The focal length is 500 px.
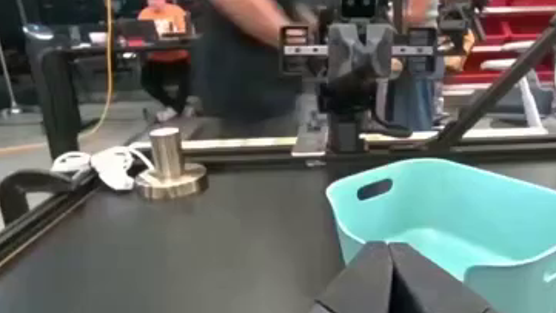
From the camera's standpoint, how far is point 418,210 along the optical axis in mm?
555

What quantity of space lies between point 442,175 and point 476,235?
0.07m

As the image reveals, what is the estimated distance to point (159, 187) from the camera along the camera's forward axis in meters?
0.77

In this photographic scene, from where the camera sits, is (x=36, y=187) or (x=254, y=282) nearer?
(x=254, y=282)

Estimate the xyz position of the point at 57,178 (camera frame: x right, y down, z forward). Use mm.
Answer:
(-320, 33, 779)

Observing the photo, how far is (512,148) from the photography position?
33.11 inches

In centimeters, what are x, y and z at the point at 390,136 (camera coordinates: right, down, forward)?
(20.7, -3.6, 89.8)

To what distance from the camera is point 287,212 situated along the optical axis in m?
0.68

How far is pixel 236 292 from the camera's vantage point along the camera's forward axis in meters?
0.49

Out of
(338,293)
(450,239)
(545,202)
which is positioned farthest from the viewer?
(450,239)

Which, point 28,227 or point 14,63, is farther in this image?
point 14,63

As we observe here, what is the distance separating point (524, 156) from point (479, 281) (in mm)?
587

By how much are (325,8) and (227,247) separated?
317 mm

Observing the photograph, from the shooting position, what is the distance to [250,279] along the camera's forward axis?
509 millimetres

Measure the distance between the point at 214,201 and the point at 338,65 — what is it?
0.29 metres

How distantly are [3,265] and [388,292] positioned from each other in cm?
61.4

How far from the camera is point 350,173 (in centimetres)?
80.3

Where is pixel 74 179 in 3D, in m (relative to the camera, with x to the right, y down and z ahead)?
(-0.305, 0.037, 0.802)

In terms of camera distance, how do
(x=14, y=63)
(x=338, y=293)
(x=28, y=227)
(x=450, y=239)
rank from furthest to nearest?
(x=14, y=63) > (x=28, y=227) > (x=450, y=239) > (x=338, y=293)

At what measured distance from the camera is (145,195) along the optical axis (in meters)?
0.78

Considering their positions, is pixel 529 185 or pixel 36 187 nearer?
pixel 529 185

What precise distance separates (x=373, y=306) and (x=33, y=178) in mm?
800

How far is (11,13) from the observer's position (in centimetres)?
422.9
